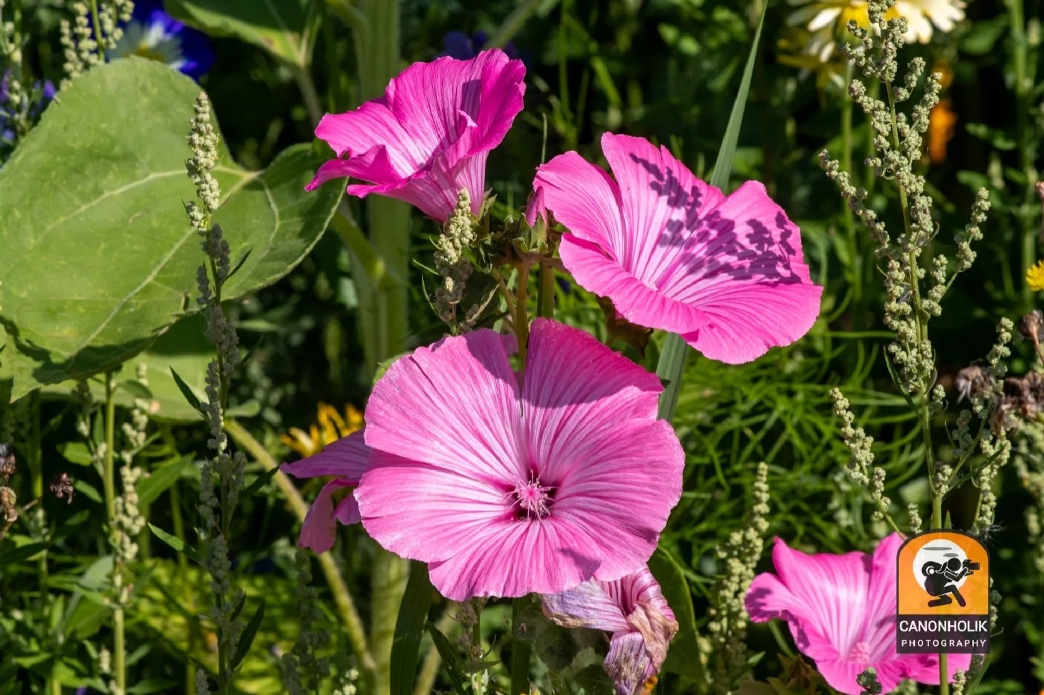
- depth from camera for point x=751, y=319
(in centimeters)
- 44.1 centimeters
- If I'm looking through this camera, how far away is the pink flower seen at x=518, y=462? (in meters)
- 0.446 meters
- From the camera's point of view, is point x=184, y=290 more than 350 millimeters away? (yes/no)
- yes
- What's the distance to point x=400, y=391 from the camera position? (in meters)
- 0.429 meters
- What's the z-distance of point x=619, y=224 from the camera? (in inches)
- 18.5 inches
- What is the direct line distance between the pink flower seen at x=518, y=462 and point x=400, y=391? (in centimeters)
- 3.6 centimeters
